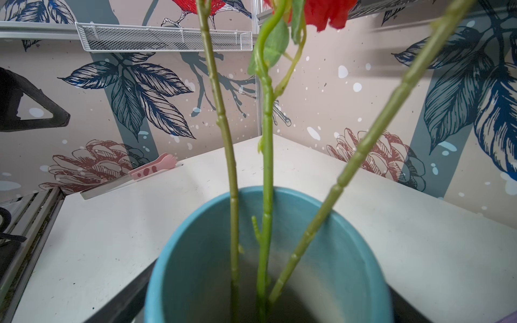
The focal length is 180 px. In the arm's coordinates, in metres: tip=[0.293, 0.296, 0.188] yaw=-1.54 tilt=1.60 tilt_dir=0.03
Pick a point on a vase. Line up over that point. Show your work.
Vase: at (336, 287)
Going straight down, the gripper lands at: (255, 262)
Error right in the image ~ 0.033 m
Error up in the image ~ -0.017 m
Image right, in the arm's axes = (cos(yaw), sin(yaw)) = (cos(-1.54), sin(-1.54)) = (0.031, -1.000)
Image up, in the arm's axes = (-sin(yaw), cos(yaw)) = (1.000, 0.031)
Move = error right * image right + error up * image up = 0.033 * (0.031, -1.000) + (-0.017) * (1.000, 0.031) = (-0.016, -0.034) m
Target = tip + move = (0.293, 0.296) + (-0.016, -0.034) = (0.277, 0.262) m
Length of the move = sqrt((-0.016)**2 + (-0.034)**2) = 0.038 m
Lined up already (within 0.02 m)? 0.038 >= 0.02, so no
